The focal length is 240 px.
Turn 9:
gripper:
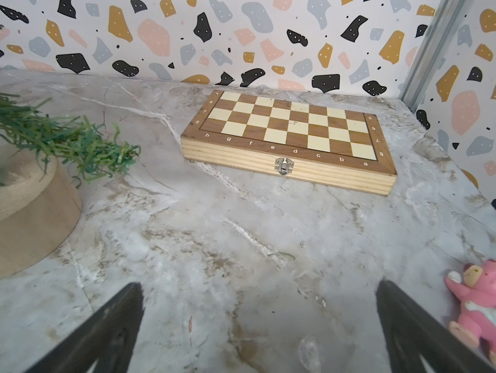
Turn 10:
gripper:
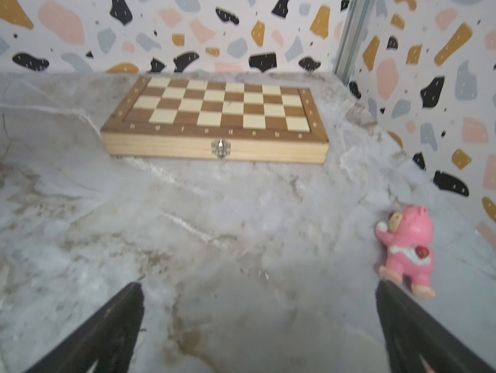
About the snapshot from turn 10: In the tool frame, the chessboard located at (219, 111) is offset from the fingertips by 5.0cm to the left, 0.7cm up and 21.4cm forward.
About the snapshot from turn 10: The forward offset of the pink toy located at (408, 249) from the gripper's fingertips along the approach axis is 7.3cm.
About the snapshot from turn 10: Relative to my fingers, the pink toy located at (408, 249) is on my right.
